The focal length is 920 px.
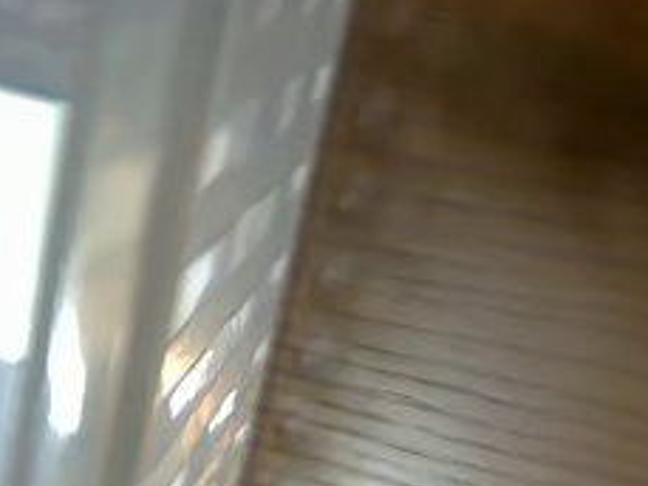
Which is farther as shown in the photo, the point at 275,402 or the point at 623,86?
the point at 275,402

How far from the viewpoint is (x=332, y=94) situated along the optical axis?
0.14 metres

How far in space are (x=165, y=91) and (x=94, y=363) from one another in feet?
0.16

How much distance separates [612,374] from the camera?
14.1cm

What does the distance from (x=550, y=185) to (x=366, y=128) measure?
2.9 centimetres

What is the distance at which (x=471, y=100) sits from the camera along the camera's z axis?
0.446 feet

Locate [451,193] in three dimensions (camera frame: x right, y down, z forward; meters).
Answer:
(0.020, -0.008, 0.140)

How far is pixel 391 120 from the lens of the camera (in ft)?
0.46

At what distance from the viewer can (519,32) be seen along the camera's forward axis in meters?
0.13

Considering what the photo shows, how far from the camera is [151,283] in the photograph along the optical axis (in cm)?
15.3

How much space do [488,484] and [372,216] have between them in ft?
0.16

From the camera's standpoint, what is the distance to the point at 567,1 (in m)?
0.13

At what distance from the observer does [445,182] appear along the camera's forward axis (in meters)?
0.14

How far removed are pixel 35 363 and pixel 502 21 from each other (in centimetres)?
9.6

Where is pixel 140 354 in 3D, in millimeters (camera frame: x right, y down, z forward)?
(-31, 19, 156)

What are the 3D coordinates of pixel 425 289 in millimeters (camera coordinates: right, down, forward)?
(16, 7, 145)

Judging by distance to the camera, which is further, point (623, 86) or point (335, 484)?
point (335, 484)

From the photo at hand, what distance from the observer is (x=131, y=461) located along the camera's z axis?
6.37 inches

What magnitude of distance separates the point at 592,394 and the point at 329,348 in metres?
0.04

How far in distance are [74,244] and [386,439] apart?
61 millimetres

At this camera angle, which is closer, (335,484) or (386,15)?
(386,15)
